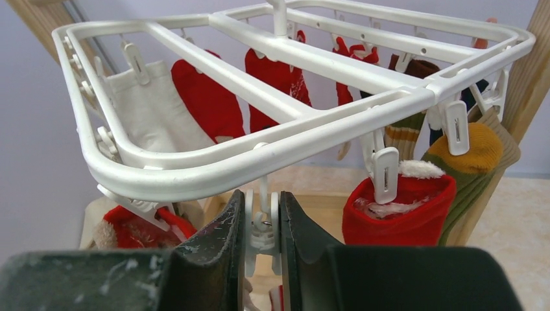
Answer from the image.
0.24m — is the point at 259,235 closer than that to the camera? Yes
Checking: how far is the point at 503,208 from my camera right now? 0.604m
The point at 360,55 is further than the point at 502,162 by how much? 0.059m
Depth of the point at 21,93 from the viewer? 0.612m
How far off is the point at 148,188 from whoever took this picture? 0.103m
please estimate depth for the point at 459,192 0.294m
how far between the point at 459,192 and the point at 502,162 0.054m
